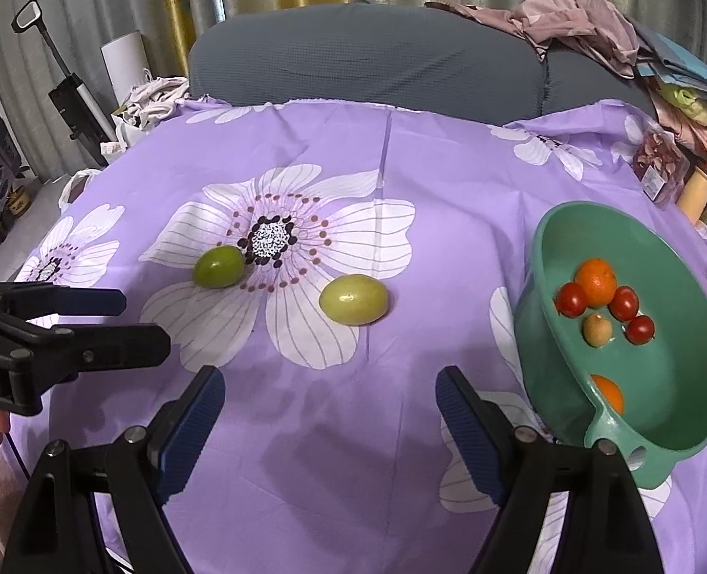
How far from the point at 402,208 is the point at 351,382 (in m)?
0.146

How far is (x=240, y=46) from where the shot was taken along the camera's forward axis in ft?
1.609

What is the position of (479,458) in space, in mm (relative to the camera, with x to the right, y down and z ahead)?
(36, 48, 74)

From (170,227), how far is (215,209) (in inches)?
1.86

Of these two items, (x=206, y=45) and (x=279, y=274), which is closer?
(x=279, y=274)

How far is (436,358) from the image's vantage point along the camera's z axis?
7.31 inches

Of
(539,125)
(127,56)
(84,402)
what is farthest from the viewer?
(127,56)

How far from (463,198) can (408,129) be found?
181mm

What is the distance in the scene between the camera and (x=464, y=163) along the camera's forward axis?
0.352m

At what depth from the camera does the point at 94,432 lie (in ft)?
0.451

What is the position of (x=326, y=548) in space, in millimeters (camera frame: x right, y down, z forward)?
(-11, 129, 115)

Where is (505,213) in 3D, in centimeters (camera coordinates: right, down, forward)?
(15.2, -7.3, 28.3)

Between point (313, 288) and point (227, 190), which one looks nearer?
point (313, 288)

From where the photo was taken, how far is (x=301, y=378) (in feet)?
0.634

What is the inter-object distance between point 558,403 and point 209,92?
778 millimetres

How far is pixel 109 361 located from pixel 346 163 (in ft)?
1.033

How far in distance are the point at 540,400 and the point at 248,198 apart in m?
0.279

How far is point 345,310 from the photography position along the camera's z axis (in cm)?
20.2

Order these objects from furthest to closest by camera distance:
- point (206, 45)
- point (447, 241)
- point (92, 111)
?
point (92, 111) > point (206, 45) > point (447, 241)

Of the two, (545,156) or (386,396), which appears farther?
(545,156)

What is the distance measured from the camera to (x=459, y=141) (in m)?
0.393

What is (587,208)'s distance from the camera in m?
0.195

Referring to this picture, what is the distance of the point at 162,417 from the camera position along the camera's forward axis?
7.3 cm
